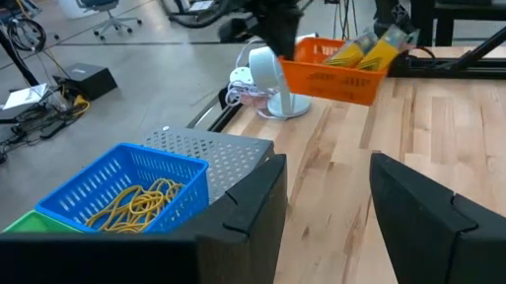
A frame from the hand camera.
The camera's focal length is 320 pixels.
### The green tray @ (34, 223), left of the hand or right of it?
left

### Seen from my wrist camera, is the green tray above or below my line, and how far, in millimetres? No need to be exact.
down 172

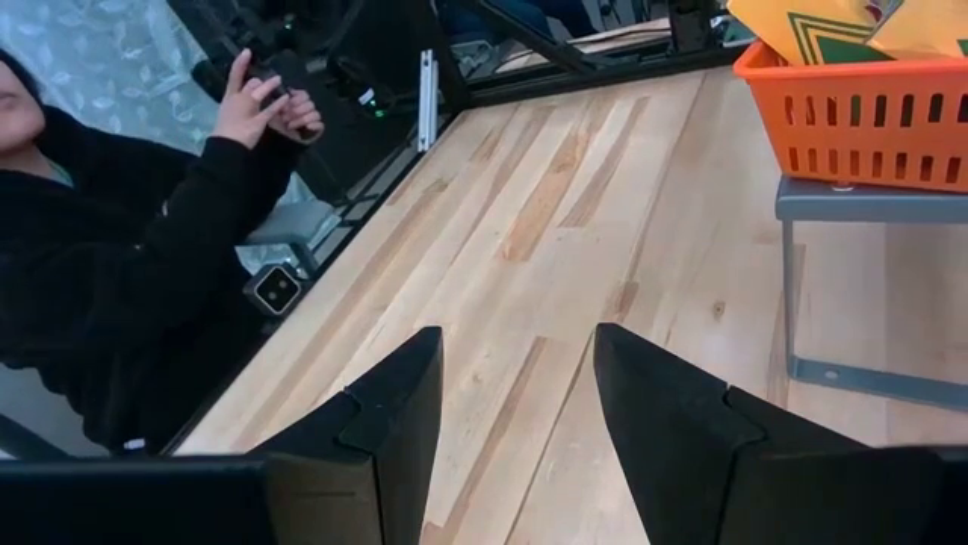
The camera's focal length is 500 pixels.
### The orange tray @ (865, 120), left of the hand or right of it?
right

### Seen from my wrist camera, is the orange tray above or below my line, and how far, in millimetres? No need to be exact.
up 45

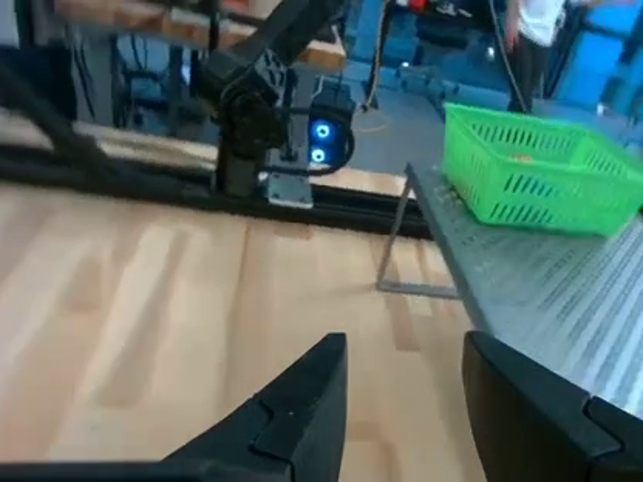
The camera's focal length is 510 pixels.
### The green tray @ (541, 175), left of the hand or right of it?
right

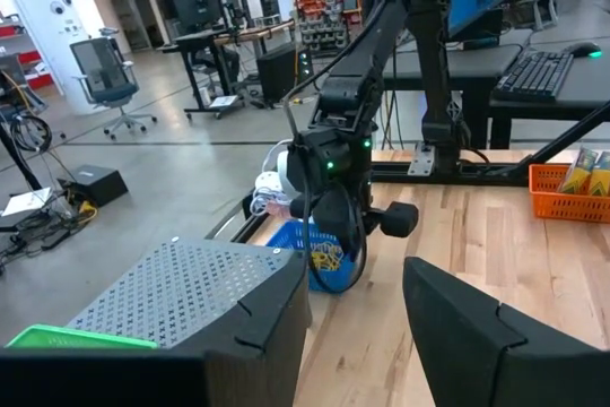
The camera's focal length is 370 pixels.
### The green tray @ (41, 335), left of the hand or right of it?
left

